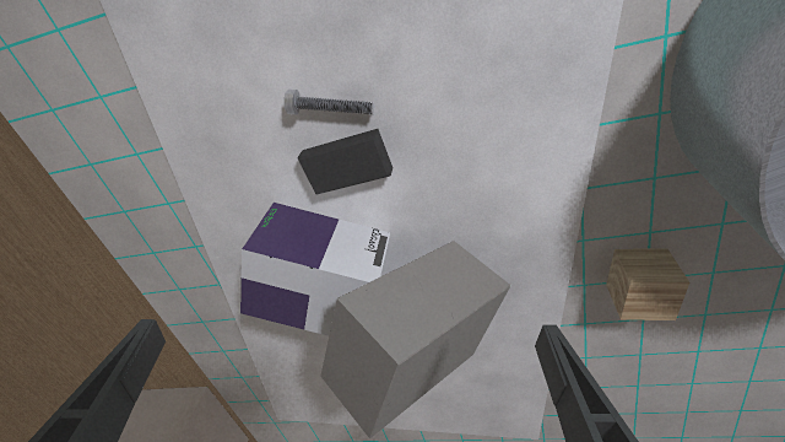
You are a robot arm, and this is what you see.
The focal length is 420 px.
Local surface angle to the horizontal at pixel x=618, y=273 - 89 deg
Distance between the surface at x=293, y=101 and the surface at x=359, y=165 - 0.042 meters
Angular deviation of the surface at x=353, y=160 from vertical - 90 deg
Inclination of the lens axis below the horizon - 55 deg
